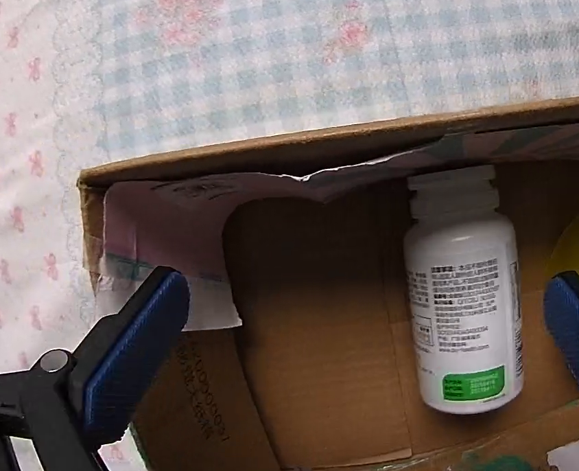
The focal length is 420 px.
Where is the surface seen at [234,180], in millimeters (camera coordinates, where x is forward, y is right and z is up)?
(132, -17, 17)

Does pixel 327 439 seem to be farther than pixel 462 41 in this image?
Yes

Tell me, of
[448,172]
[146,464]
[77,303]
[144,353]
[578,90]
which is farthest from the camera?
[77,303]

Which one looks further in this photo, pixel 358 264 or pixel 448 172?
pixel 358 264

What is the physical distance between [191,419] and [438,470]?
0.119 meters

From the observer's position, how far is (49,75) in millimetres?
218

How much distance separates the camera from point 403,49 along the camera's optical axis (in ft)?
0.614

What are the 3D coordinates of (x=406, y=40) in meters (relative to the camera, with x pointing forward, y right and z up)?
(0.187, 0.056, 0.096)

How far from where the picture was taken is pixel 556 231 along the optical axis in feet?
0.596

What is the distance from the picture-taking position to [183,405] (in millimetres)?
144

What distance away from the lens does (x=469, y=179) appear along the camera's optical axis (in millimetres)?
154

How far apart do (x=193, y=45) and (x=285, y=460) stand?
0.228 m

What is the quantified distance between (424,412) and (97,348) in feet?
0.568

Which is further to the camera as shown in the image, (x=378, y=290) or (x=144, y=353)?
(x=378, y=290)

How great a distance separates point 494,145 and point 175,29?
17.3 centimetres

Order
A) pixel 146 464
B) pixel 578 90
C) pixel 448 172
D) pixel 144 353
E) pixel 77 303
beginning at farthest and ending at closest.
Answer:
pixel 77 303 → pixel 578 90 → pixel 448 172 → pixel 146 464 → pixel 144 353

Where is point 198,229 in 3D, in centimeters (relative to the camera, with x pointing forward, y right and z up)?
(17.2, -3.8, 0.2)

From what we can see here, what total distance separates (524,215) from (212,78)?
17.1 cm

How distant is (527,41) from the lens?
0.176 metres

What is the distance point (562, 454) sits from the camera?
149 millimetres

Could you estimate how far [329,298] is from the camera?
0.200 m

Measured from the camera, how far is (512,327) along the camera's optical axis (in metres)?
0.153

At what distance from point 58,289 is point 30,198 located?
0.185 feet
